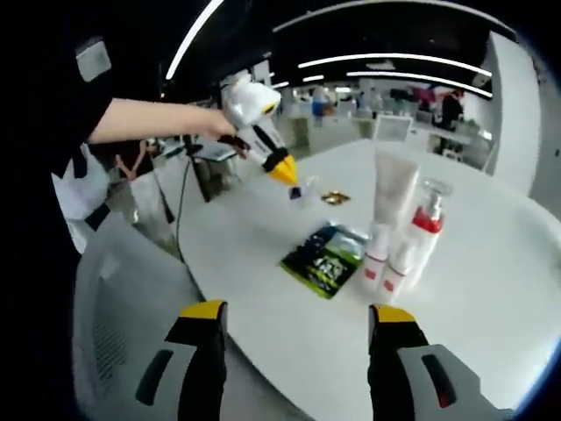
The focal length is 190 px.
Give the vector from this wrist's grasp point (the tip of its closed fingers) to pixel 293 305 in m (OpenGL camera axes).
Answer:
(-0.010, -0.068, -0.120)

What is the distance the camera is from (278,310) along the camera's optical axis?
0.799 feet

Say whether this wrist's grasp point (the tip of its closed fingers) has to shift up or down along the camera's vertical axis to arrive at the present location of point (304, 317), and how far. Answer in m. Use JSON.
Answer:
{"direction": "down", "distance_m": 0.077}

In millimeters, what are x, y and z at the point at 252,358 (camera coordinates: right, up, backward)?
(-51, -176, -185)

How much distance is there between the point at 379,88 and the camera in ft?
9.91

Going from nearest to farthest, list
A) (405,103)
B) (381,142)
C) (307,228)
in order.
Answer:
(307,228)
(381,142)
(405,103)

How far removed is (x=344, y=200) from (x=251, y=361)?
0.41 metres

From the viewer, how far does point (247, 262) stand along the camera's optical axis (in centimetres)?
33.1

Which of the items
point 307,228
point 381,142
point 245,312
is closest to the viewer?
point 245,312

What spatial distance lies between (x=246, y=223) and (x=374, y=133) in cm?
163.5

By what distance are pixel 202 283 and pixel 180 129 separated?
280mm

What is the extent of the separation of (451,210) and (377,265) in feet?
1.24

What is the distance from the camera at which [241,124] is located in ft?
0.81

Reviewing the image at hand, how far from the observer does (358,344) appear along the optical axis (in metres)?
0.18

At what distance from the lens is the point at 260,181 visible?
64.3 centimetres

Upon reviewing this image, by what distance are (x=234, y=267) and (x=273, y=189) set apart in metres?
0.31

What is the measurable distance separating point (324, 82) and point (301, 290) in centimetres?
475.9

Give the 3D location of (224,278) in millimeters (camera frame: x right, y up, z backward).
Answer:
(-119, -104, -303)

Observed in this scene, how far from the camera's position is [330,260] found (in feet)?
1.00

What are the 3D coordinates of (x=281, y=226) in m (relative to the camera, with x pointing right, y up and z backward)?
(-0.022, -0.015, -0.406)

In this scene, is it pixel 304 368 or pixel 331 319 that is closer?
pixel 304 368

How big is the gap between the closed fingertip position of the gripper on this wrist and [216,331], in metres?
0.07

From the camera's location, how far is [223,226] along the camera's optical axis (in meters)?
0.44

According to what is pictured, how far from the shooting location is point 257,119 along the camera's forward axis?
25.5 centimetres

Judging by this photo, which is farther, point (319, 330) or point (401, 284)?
point (319, 330)

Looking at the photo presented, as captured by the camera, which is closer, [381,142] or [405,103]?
[381,142]

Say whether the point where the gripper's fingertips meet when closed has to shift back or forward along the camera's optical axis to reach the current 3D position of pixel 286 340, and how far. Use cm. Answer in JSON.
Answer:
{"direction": "forward", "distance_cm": 7.6}
